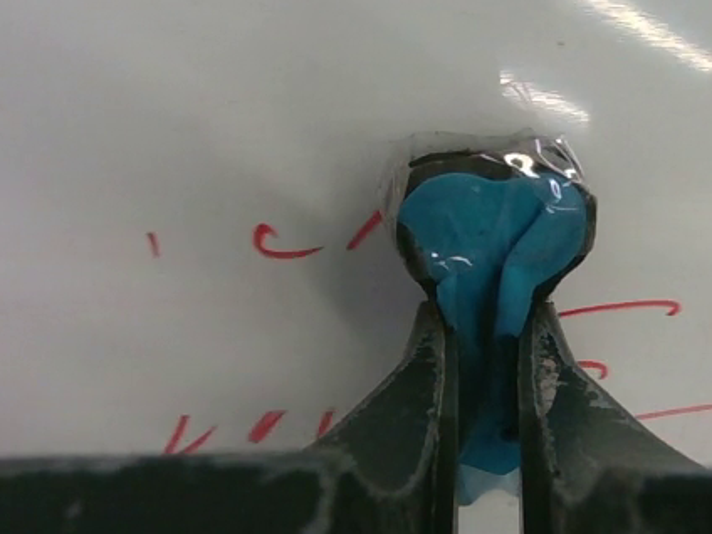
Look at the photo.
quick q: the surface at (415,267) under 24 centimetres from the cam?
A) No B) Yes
B
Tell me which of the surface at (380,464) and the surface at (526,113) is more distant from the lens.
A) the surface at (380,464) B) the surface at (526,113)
B
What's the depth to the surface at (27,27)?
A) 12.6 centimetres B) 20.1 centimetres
A
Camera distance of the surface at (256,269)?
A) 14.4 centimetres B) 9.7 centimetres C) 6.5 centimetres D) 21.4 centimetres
A
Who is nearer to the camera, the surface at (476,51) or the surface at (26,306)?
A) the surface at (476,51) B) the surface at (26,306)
A
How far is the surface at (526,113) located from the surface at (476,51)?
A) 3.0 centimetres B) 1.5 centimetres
B
